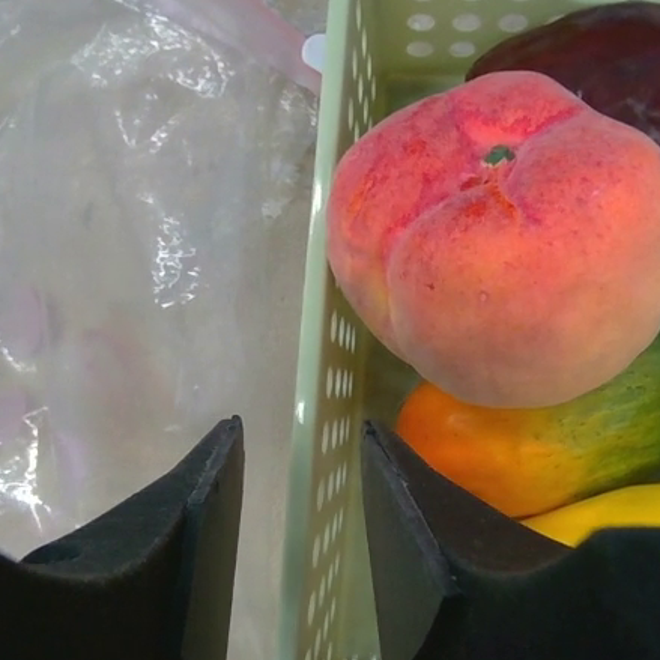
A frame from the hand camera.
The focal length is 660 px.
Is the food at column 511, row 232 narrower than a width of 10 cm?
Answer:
Yes
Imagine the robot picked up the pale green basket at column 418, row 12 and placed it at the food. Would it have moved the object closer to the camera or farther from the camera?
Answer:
Closer
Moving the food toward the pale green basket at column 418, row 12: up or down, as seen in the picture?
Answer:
Up
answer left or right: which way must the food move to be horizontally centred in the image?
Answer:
Left
